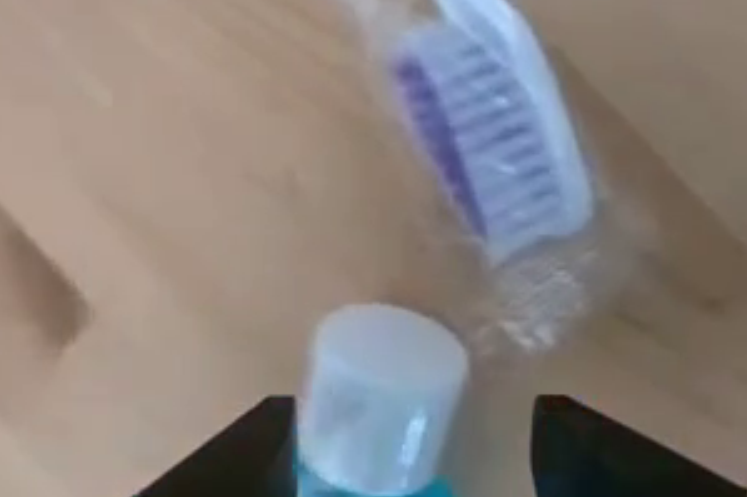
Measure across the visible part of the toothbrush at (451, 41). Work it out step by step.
Real size ≈ 2.1 cm
Opposite edges: (389, 71), (516, 12)
Size in pixels = √((516 − 389)² + (71 − 12)²) = 140 px
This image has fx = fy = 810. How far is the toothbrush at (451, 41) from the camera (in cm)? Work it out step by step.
Distance from the camera = focal length × real size ÷ size in pixels = 810 × 2.1 ÷ 140 = 12.2 cm
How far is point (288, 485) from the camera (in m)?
0.092
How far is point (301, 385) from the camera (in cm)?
15.9
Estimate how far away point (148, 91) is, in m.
0.148
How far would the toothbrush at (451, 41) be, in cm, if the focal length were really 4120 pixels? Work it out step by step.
Distance from the camera = focal length × real size ÷ size in pixels = 4120 × 2.1 ÷ 140 = 61.8 cm
